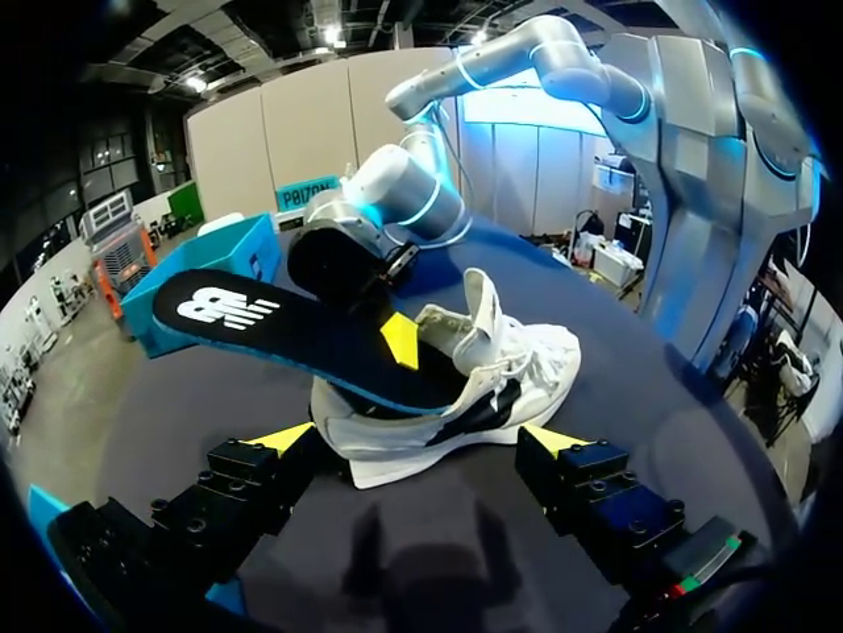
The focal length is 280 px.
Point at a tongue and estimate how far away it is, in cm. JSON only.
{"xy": [478, 350], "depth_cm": 19.4}
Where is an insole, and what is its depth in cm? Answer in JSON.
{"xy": [227, 310], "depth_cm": 10.9}
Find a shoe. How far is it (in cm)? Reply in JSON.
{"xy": [522, 368], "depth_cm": 22.7}
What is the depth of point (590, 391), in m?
0.28
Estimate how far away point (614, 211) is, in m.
2.16
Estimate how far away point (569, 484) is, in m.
0.06
